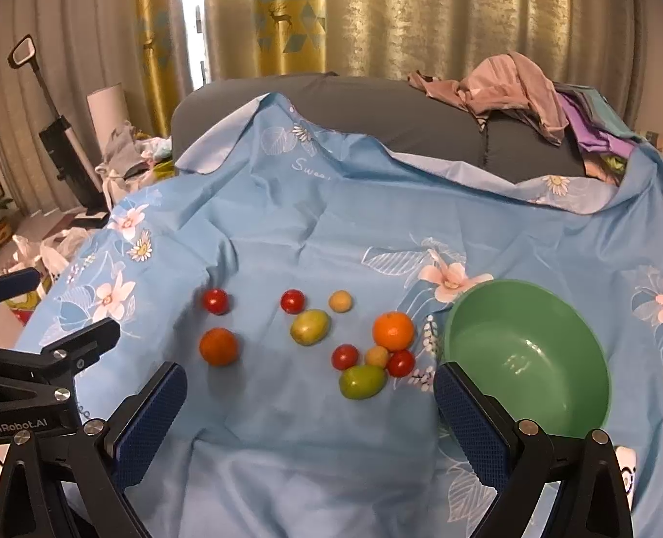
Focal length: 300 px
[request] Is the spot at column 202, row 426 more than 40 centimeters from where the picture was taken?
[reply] No
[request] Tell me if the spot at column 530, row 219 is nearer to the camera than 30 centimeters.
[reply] No
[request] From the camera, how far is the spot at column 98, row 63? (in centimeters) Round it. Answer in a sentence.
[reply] The distance between the camera and the spot at column 98, row 63 comes out to 75 centimeters.
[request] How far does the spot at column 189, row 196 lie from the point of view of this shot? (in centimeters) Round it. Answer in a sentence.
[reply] Along the camera's viewing axis, the spot at column 189, row 196 is 52 centimeters out.
